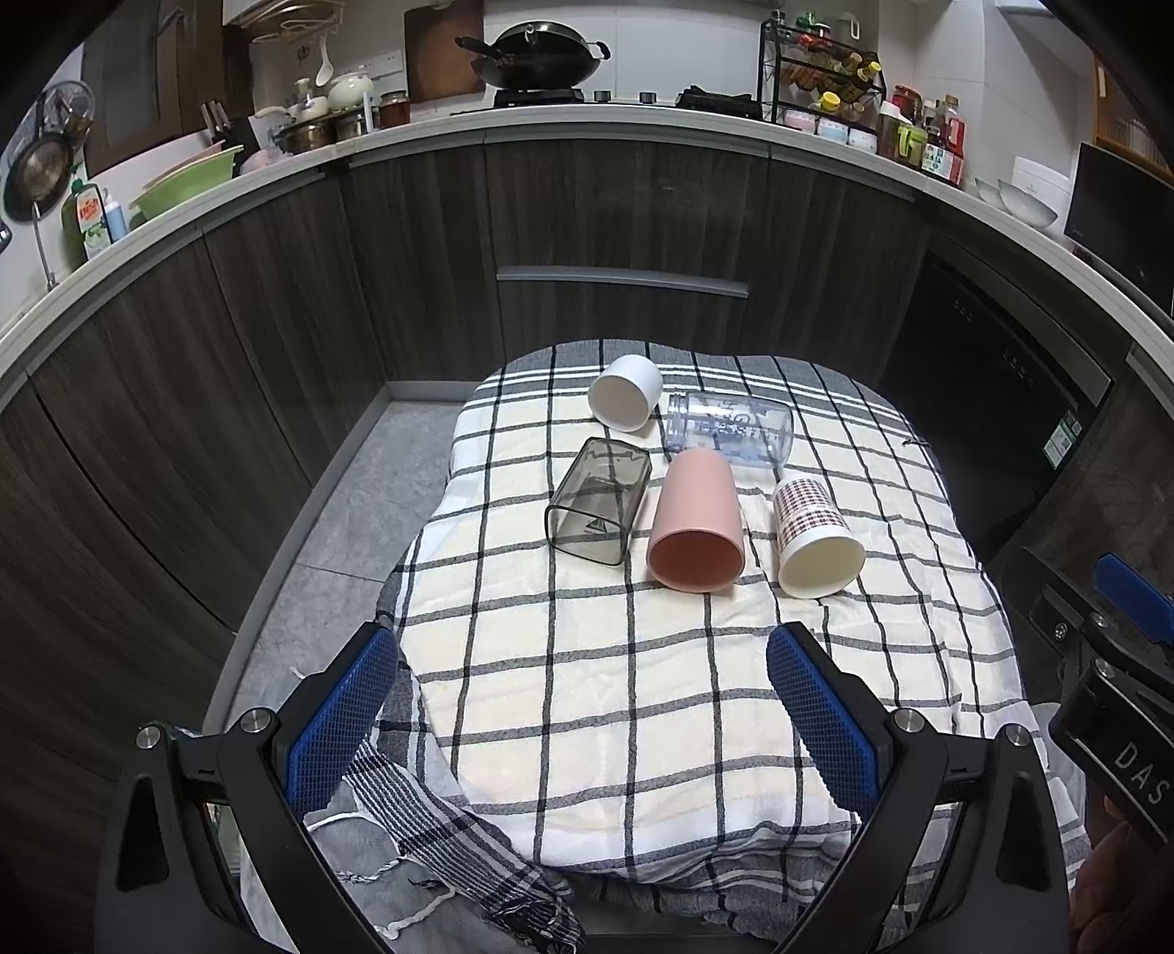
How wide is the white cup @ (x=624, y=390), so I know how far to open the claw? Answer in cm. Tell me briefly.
Around 6.7 centimeters, I'd say.
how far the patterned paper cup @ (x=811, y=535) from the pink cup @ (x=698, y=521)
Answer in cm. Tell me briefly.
roughly 9.2 centimeters
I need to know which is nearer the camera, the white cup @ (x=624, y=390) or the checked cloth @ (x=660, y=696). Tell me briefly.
The checked cloth is in front.
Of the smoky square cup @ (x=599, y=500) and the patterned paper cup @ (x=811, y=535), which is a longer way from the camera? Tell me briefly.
The smoky square cup is more distant.
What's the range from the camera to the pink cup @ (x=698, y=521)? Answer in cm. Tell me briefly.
The camera is 30.8 centimeters from the pink cup @ (x=698, y=521).
